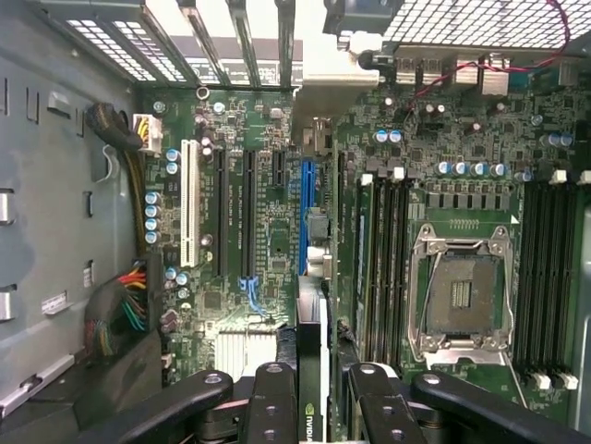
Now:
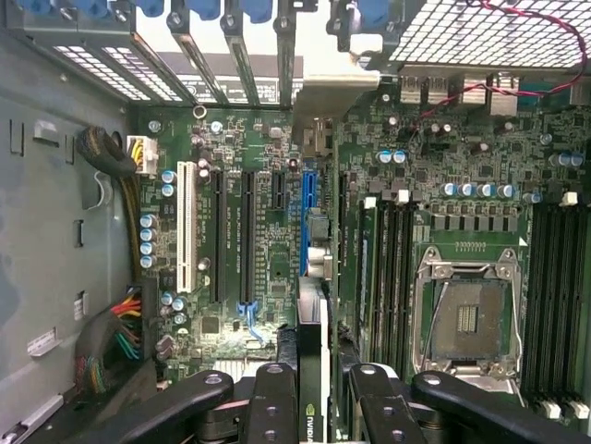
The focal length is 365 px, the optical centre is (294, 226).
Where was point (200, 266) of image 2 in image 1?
[203, 242]
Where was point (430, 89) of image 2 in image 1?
[425, 70]
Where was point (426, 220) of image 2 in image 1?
[421, 198]
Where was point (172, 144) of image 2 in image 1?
[176, 124]
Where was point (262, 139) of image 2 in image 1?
[263, 119]
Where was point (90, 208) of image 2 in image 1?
[99, 181]
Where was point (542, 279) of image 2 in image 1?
[533, 256]
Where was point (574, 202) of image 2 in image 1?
[563, 179]
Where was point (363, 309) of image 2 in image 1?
[360, 283]
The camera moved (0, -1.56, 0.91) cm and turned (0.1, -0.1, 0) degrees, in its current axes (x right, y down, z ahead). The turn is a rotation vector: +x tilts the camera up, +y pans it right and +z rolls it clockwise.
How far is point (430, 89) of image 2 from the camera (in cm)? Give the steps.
Same point in image 1: (425, 70)
Lens distortion: small
Without the rotation = (425, 70) rotated by (-0.1, 0.1, 0) degrees = (426, 71)
Disparity in y = 71 - 89 = -18 px
Pixels from centre = 71 - 226 = -155 px
Depth = (focal length · move down - pixels from centre · move ahead) / disparity = (365 · (-1.56) - (-155) · 0.91) / (-18) = (-569.4 - (-141.05)) / (-18) = -428.35 / (-18) = 23.8 cm
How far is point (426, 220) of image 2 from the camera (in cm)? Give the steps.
Same point in image 1: (421, 198)
Lens distortion: small
Without the rotation = (421, 198) rotated by (-0.1, 0.1, 0) degrees = (422, 199)
Disparity in y = 199 - 220 = -21 px
Pixels from centre = 199 - 226 = -27 px
Depth = (focal length · move down - pixels from centre · move ahead) / disparity = (365 · (-1.56) - (-27) · 0.91) / (-21) = (-569.4 - (-24.57)) / (-21) = -544.83 / (-21) = 25.9 cm
